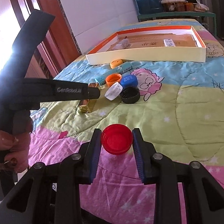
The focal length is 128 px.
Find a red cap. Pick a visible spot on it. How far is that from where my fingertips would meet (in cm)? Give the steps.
Where the fingertips would meet: at (118, 134), depth ≈ 12.9 cm
Red cap: at (117, 138), depth ≈ 11.9 cm
Forward = object depth − fingertip depth = 11.9 − 12.9 = -1.0 cm
Right of the fingertips ≈ -0.1 cm
Down from the fingertips ≈ 0.2 cm
Total distance = √(forward² + right² + down²) = √((-1.0)² + (-0.1)² + 0.2²) = 1.0 cm
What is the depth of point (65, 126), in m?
0.19
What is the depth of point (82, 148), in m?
0.09
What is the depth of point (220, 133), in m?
0.11
